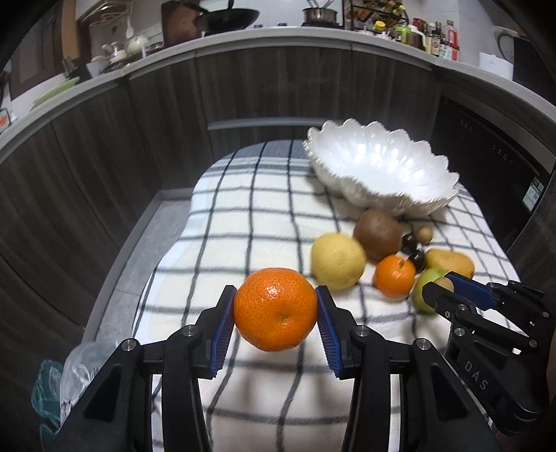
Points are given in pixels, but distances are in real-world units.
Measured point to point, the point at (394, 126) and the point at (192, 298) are 0.956 metres apart.
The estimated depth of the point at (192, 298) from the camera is 0.217 metres.
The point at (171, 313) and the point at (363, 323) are 0.203 metres apart.
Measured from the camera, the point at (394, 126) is 0.725 metres away.
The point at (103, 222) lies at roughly 0.672 metres from the camera.
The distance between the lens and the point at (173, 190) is 1.084 metres.
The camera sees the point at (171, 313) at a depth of 0.204 metres.
